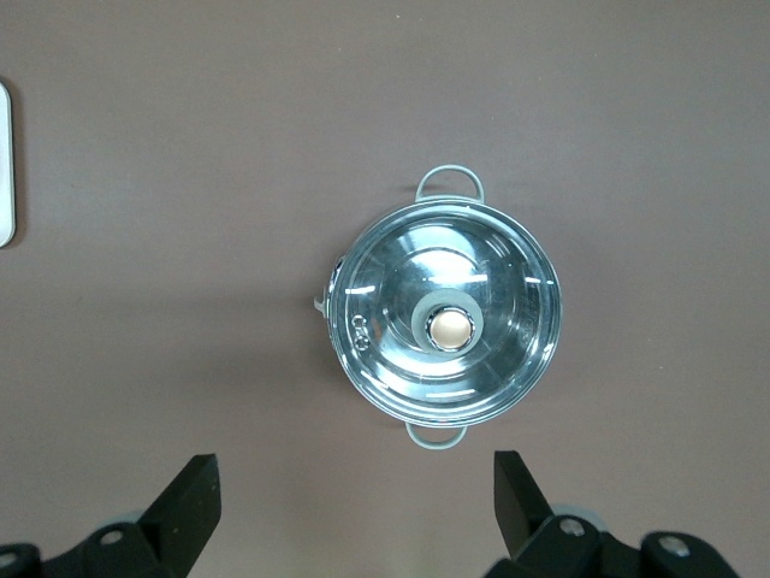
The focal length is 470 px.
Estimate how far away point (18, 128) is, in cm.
59.1
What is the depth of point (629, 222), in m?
0.597
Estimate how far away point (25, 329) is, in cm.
63.0
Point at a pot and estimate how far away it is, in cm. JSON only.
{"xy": [439, 306], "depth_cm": 44.2}
